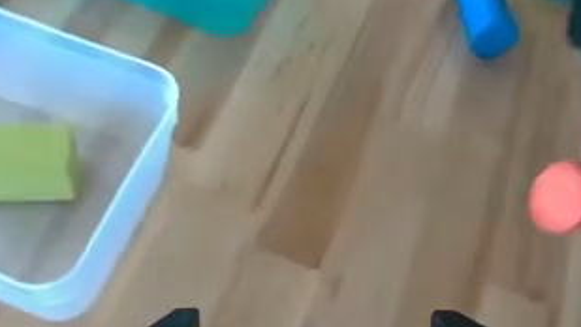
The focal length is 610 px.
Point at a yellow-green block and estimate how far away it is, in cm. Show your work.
Location: (12, 160)
Opposite edges: (11, 124), (12, 199)
Apparent span = sqrt((12 - 11)^2 + (199 - 124)^2) = 75 px
Physical span: about 3.9 cm
Distance from the camera = focal length * physical span / apparent span = 610 * 3.9 / 75 = 31.7 cm
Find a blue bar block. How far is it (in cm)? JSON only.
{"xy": [487, 21], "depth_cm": 40.4}
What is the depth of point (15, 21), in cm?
30.7
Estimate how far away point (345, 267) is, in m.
0.334
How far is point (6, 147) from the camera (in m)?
0.311
